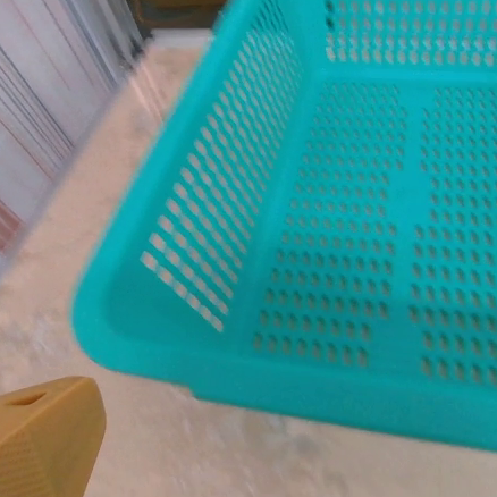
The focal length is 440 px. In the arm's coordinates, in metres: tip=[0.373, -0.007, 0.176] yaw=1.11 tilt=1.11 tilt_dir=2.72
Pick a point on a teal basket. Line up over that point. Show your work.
Teal basket: pixel (401, 204)
Spot straight below the gripper: (339, 493)
Error right in the image ≈ 0.049 m
Error up in the image ≈ 0.176 m
Image right, in the arm's axes = (cos(yaw), sin(yaw)) = (cos(1.11), sin(1.11)) = (0.445, 0.896)
Image up, in the arm's axes = (-sin(yaw), cos(yaw)) = (-0.896, 0.445)
Move = error right · image right + error up · image up = 0.049 · (0.445, 0.896) + 0.176 · (-0.896, 0.445) = (-0.136, 0.122) m
Target = tip + move = (0.373, -0.007) + (-0.136, 0.122) = (0.237, 0.115) m
Distance to move = √((-0.136)² + 0.122²) = 0.183 m
Already lined up (within 0.02 m)? 0.183 ≥ 0.02, so no
